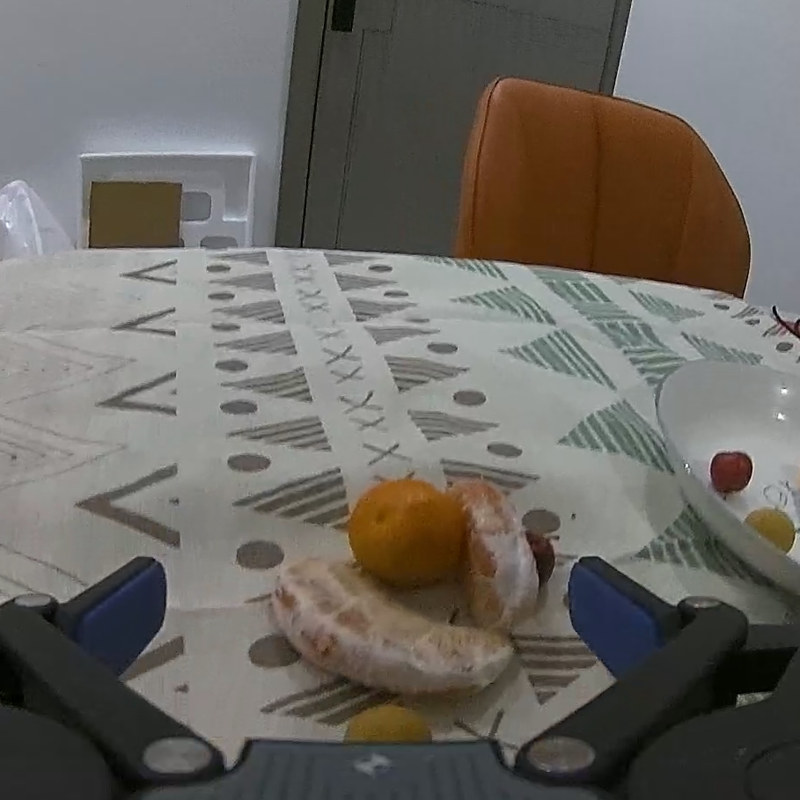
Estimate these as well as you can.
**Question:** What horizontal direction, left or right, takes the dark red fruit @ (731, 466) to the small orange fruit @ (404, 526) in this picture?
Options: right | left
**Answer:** left

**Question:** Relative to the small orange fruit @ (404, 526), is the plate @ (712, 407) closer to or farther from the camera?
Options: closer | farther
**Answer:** farther

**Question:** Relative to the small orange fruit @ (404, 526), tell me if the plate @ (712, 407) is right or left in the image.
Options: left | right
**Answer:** right

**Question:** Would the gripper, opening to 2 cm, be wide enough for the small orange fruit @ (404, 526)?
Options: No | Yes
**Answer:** No

